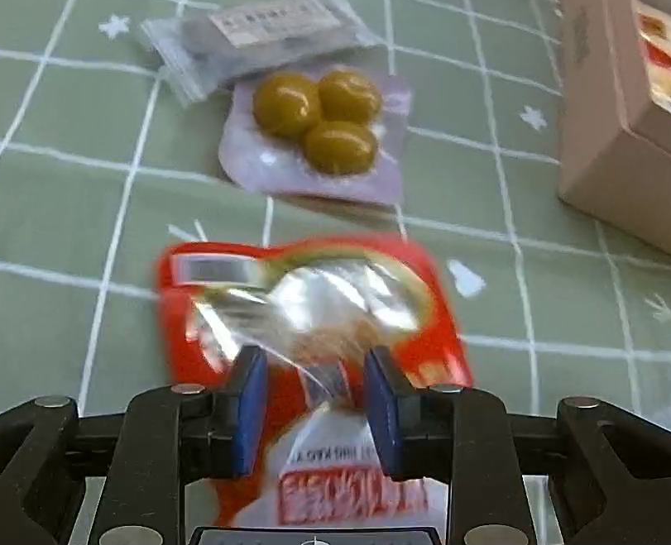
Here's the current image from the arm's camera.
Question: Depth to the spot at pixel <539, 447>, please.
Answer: 93 millimeters

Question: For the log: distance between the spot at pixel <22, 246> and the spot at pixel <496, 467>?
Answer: 165 millimeters

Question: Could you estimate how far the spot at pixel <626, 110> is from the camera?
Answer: 227 millimeters

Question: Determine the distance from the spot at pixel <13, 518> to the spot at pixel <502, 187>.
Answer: 233 millimeters

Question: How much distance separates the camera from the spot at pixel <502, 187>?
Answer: 257 millimeters

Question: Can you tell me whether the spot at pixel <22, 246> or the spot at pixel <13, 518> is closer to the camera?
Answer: the spot at pixel <13, 518>

